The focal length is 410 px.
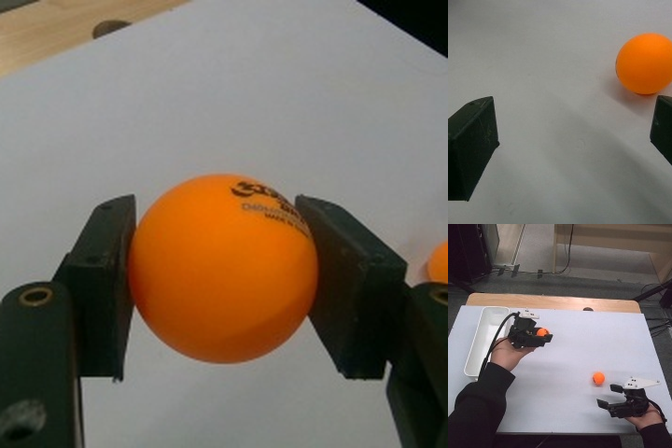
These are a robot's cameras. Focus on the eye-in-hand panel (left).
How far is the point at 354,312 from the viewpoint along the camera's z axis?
81 mm

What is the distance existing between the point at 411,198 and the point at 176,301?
29.3cm

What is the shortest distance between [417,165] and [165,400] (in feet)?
0.894

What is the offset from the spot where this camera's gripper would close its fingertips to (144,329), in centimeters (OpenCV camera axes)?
(-4.1, 5.8, 11.3)

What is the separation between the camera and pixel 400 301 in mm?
80

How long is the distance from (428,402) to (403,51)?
440mm

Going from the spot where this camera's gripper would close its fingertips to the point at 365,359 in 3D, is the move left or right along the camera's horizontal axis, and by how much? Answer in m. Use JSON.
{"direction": "right", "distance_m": 0.032}

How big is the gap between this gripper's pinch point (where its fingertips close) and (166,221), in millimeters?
27

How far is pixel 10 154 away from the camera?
0.860ft

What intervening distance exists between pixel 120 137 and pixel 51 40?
0.503 feet

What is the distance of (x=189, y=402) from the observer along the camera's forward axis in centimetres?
21.2

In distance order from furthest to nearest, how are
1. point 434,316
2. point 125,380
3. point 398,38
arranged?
1. point 398,38
2. point 125,380
3. point 434,316

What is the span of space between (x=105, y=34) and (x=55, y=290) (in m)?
0.378

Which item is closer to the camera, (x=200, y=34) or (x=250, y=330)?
(x=250, y=330)

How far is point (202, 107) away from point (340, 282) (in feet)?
0.879

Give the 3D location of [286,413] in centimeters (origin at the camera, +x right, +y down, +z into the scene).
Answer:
(3.3, 10.2, 22.2)

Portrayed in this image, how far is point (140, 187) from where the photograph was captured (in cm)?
27.4

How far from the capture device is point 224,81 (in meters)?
0.350

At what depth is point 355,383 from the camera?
0.241m

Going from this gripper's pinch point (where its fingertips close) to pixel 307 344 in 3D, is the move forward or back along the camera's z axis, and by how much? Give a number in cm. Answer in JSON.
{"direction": "forward", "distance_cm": 13.4}

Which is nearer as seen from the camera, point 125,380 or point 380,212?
point 125,380

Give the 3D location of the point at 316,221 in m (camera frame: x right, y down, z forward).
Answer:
(0.021, -0.001, 0.098)

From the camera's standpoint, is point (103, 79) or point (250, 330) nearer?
point (250, 330)

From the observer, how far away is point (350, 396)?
23.6 centimetres

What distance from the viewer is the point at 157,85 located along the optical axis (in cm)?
33.0

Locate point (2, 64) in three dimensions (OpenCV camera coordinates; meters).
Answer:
(-0.193, -0.140, 0.332)

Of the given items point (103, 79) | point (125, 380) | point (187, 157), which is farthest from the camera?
point (103, 79)
